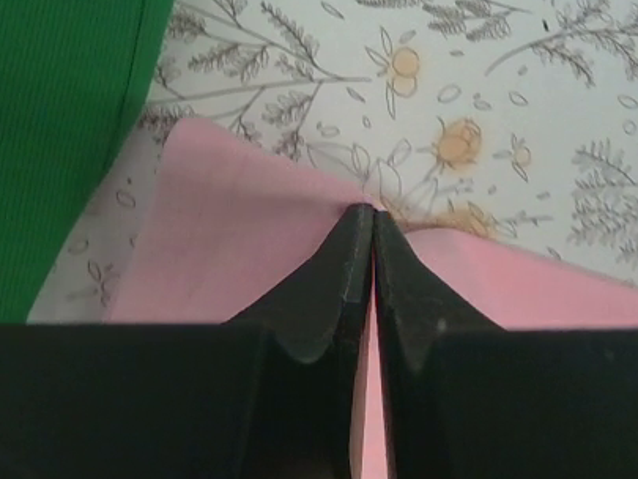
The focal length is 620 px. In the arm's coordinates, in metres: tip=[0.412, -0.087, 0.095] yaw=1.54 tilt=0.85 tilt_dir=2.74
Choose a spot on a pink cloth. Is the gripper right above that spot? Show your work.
Pink cloth: at (238, 215)
Spot straight below the gripper: (295, 182)
Error right in the picture ≈ -0.020 m
Error up in the picture ≈ -0.011 m
Picture right, in the arm's axes = (cos(yaw), sin(yaw)) = (cos(1.54), sin(1.54)) = (0.031, 1.000)
Picture up, in the arm's axes = (-sin(yaw), cos(yaw)) = (-1.000, 0.031)
Move = error right × picture right + error up × picture up = -0.020 × (0.031, 1.000) + (-0.011) × (-1.000, 0.031) = (0.010, -0.020) m
New position = tip + move = (0.412, -0.087) + (0.010, -0.020) = (0.422, -0.107) m
Distance to move = √(0.010² + (-0.020)²) = 0.022 m
Lined up (within 0.02 m)? 0.022 ≥ 0.02, so no
